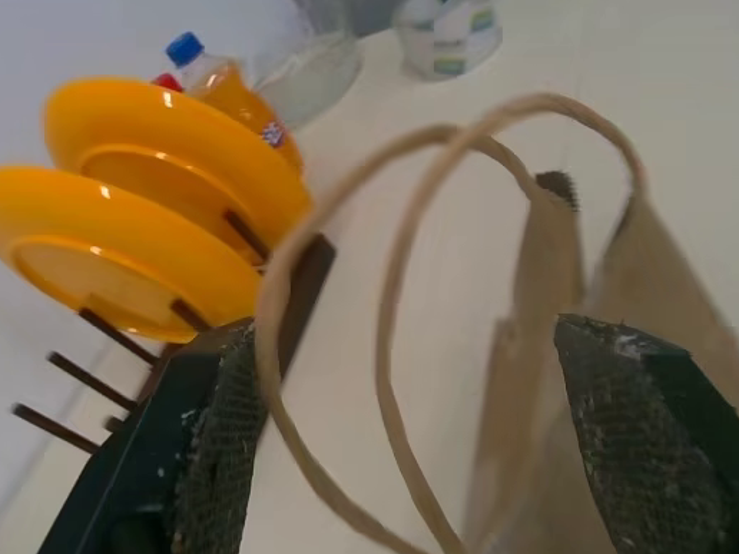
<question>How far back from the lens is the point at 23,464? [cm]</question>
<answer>45.8 centimetres.</answer>
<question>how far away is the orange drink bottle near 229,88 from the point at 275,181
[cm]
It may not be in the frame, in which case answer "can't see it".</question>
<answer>18.3 centimetres.</answer>
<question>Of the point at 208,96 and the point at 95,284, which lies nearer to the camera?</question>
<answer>The point at 95,284.</answer>
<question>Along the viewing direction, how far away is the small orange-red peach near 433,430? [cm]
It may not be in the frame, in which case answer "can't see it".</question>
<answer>can't see it</answer>
